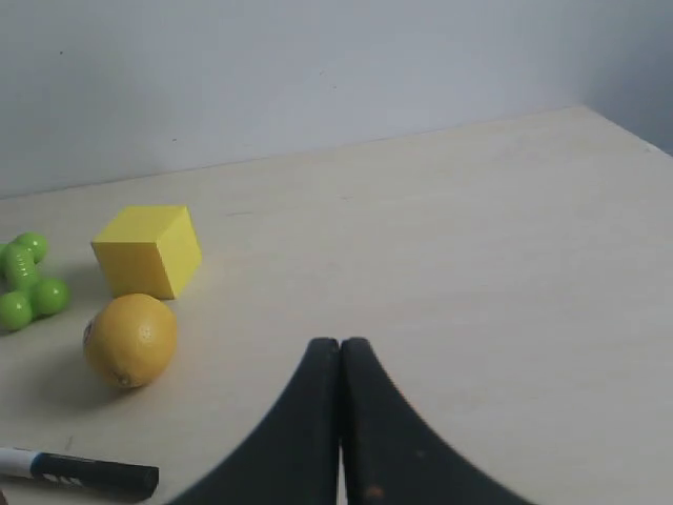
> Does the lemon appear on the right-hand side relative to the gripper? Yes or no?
no
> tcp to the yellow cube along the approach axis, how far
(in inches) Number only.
11.4
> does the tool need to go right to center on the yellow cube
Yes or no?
no
